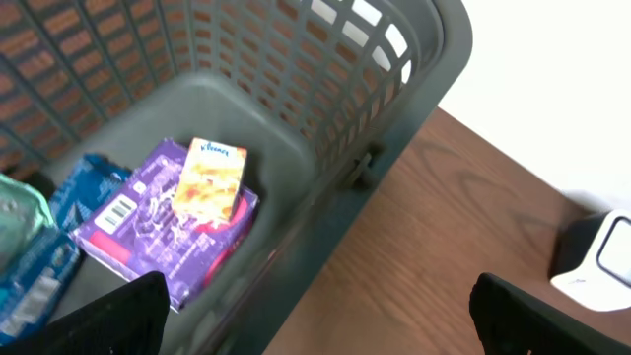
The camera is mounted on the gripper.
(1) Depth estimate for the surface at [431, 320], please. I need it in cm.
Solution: Close to 41.6 cm.
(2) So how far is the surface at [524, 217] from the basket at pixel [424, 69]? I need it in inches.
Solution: Around 17.3 in, point to point.
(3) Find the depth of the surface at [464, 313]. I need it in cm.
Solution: About 43.1 cm from the camera.
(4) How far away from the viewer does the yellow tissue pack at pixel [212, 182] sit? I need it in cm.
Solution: Roughly 30.0 cm.
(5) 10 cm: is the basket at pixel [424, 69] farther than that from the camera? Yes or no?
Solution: yes
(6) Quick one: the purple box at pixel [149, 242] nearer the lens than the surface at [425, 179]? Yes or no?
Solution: yes
